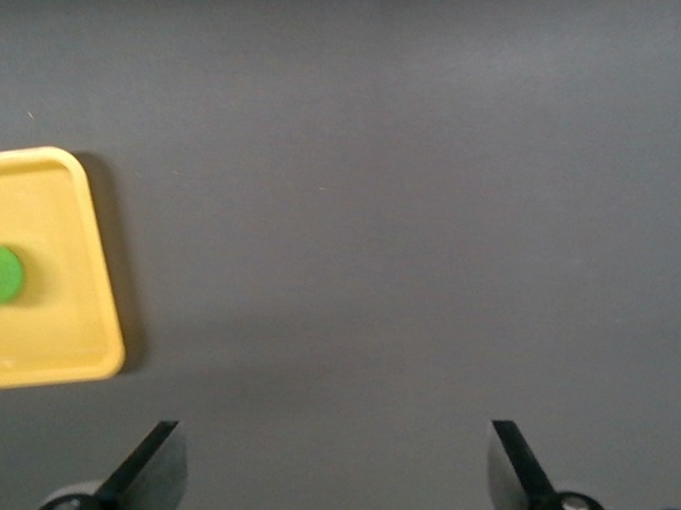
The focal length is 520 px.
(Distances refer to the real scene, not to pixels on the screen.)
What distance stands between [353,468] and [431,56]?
484 mm

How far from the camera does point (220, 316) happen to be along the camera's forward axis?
23.82 inches

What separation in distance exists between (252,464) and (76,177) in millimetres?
391

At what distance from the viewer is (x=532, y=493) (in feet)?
0.363

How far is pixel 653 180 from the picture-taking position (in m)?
0.536

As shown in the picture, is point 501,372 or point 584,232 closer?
point 584,232

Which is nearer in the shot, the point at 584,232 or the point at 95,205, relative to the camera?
the point at 584,232

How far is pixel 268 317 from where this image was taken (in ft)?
1.970

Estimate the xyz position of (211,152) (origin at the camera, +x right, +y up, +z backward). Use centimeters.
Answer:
(-14.1, 11.2, -56.9)

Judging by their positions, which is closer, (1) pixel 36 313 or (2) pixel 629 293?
(2) pixel 629 293

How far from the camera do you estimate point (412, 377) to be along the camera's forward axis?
0.600 meters

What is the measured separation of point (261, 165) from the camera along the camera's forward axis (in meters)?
0.567

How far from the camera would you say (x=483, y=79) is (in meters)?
0.531

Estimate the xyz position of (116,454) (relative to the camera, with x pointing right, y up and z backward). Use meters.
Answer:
(-0.280, -0.251, -0.652)

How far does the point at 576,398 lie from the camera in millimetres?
589

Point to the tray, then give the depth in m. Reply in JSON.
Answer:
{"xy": [65, 337], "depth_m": 0.625}

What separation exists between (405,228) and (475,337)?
15.0 centimetres

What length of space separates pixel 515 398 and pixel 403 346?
0.480ft
